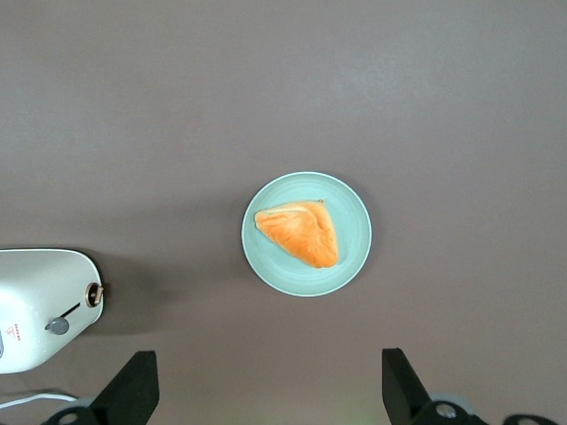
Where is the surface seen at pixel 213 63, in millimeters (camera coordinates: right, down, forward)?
(-104, -220, 568)

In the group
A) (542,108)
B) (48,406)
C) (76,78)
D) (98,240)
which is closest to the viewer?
(542,108)

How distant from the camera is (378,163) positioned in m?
0.580

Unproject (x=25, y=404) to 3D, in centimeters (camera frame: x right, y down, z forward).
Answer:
(-47.6, 35.5, 71.1)

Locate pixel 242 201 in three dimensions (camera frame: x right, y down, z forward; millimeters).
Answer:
(-64, -18, 606)

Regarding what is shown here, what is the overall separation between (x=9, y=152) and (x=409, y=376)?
27.85 inches

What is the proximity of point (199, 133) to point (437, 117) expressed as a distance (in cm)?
36.1

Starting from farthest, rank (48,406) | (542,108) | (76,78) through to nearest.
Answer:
(48,406) → (76,78) → (542,108)

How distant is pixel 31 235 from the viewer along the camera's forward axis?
0.644m

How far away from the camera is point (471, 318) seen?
0.620 metres

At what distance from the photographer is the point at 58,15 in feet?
1.872

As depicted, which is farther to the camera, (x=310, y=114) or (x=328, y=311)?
(x=328, y=311)

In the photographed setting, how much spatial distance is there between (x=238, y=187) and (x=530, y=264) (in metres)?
0.485

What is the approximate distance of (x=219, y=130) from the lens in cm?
58.7

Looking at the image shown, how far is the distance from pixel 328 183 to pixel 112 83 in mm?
360

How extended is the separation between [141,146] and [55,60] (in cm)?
17.7

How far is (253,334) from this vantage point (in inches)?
25.65

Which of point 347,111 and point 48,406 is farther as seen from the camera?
point 48,406

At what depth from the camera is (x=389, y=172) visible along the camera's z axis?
1.909 ft

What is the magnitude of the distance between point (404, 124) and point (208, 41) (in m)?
0.314

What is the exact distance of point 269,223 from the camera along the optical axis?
0.576 metres

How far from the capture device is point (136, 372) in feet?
0.406

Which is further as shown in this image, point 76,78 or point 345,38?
point 76,78
